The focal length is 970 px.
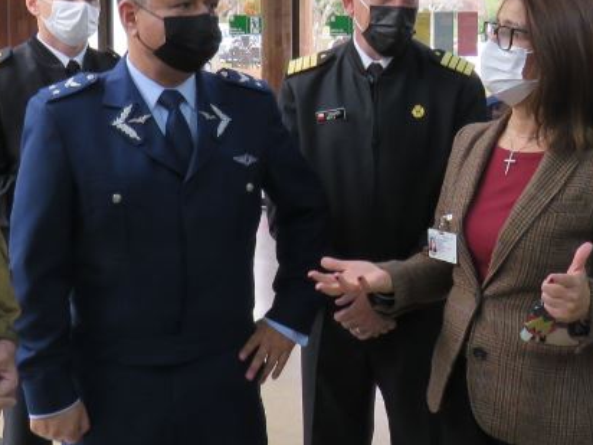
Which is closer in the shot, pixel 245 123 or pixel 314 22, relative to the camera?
pixel 245 123

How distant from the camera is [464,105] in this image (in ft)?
8.49

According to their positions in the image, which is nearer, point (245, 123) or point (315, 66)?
point (245, 123)

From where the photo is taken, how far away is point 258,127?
210cm

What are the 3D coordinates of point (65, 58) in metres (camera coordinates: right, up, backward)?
(-0.72, 0.51, -2.96)

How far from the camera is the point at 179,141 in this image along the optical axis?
196 centimetres

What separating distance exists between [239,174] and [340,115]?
0.62m

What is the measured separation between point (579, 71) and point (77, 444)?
4.08 ft

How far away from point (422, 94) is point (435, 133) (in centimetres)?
11

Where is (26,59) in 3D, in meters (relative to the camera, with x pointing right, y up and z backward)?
(-0.82, 0.49, -2.87)

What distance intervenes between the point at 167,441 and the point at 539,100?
1.00 meters

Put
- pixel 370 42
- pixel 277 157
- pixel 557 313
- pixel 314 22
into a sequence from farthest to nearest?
pixel 314 22 > pixel 370 42 > pixel 277 157 > pixel 557 313

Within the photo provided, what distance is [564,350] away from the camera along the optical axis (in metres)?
1.87

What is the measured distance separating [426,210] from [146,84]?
89 cm

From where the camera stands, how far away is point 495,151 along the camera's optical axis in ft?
6.69

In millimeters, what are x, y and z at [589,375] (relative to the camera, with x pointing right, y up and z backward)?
(550, -285, -1894)

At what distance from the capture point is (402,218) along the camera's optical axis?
252 centimetres

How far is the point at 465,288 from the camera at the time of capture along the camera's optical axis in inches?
79.2

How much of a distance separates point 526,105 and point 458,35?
252 inches

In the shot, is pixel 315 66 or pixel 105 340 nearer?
pixel 105 340

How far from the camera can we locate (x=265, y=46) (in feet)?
29.7

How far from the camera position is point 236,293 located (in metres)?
2.03

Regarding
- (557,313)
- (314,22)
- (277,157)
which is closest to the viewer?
(557,313)
